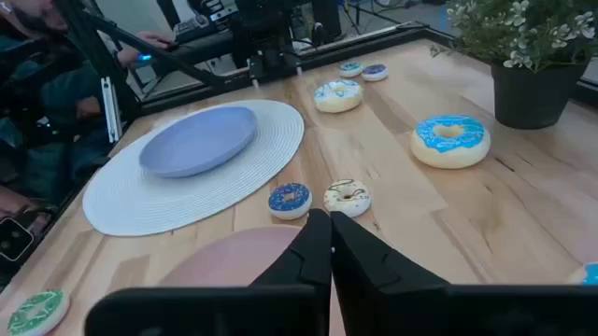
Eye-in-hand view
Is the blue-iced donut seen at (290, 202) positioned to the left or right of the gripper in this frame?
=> left
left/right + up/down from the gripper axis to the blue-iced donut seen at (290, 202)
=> 2.2 cm left / 9.0 cm down
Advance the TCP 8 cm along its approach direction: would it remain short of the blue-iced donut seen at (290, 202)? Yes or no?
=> yes
